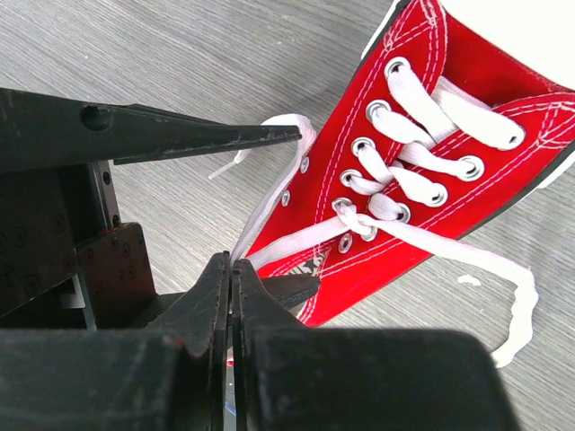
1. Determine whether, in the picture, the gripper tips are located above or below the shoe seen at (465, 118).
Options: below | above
below
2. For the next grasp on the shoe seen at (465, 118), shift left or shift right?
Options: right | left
right
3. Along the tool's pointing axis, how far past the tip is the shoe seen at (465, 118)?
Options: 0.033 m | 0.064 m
0.033 m
